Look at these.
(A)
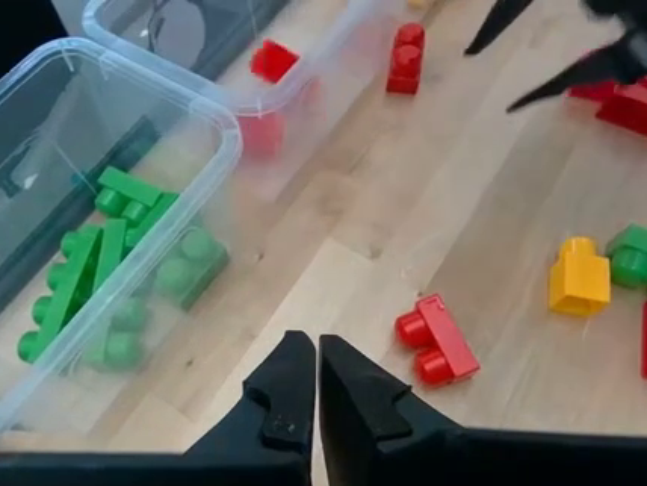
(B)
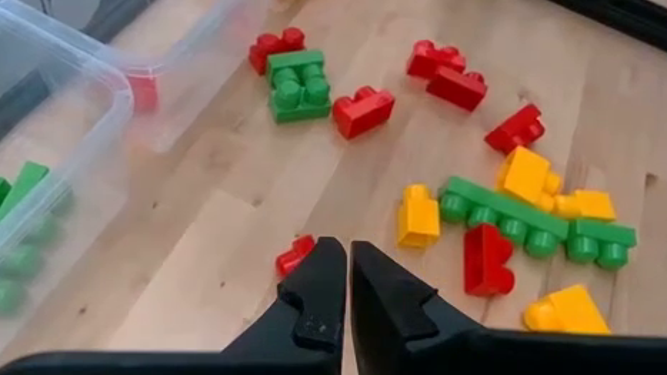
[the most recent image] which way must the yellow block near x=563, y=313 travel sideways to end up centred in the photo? left
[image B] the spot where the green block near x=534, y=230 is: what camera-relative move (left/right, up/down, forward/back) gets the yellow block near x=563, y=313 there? left: 0.001 metres, up: 0.069 metres, forward: 0.047 metres
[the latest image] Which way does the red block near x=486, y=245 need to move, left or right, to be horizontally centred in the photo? left
